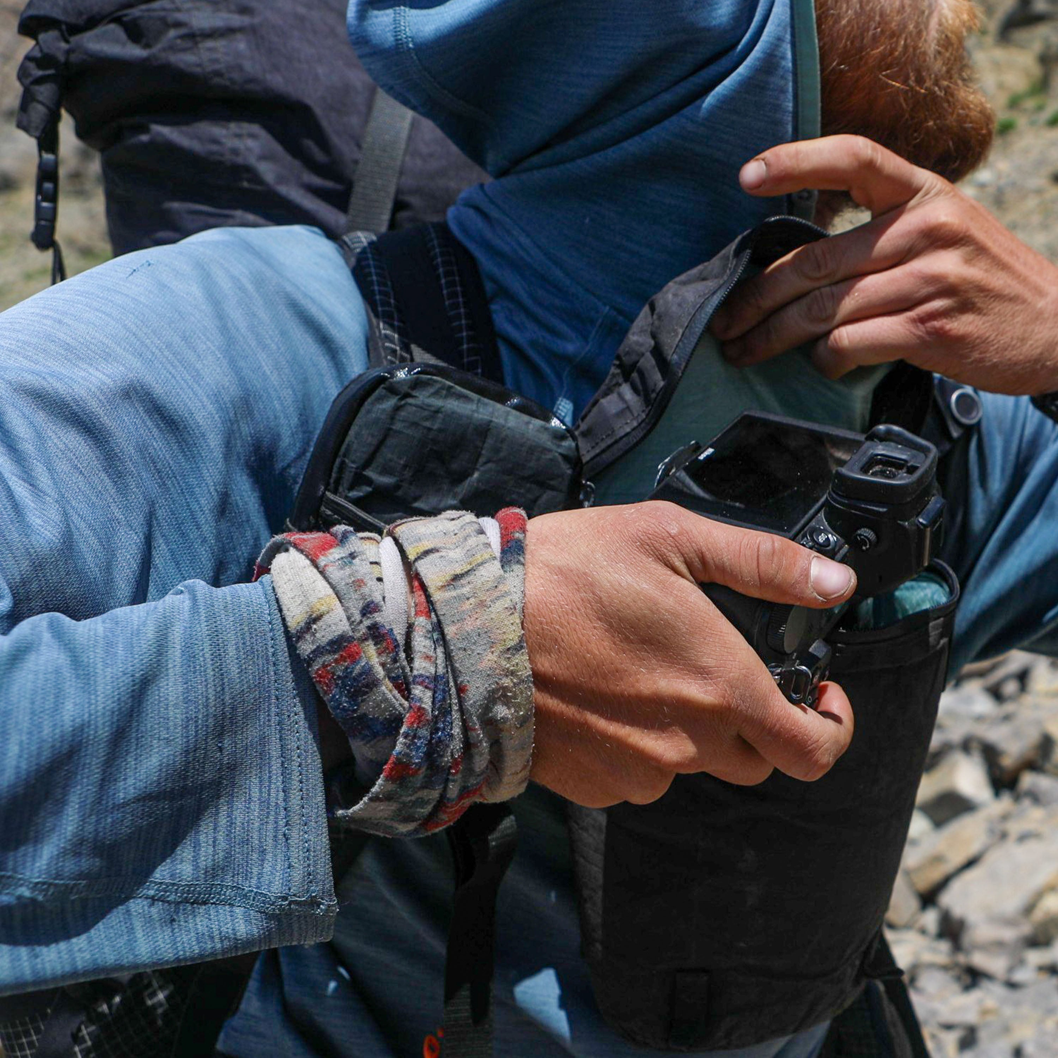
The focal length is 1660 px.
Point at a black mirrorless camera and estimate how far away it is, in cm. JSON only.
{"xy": [815, 513], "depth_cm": 63.3}
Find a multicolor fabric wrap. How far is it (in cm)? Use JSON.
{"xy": [420, 676], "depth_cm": 56.7}
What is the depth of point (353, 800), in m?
0.591
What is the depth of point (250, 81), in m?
0.851
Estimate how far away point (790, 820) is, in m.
0.693
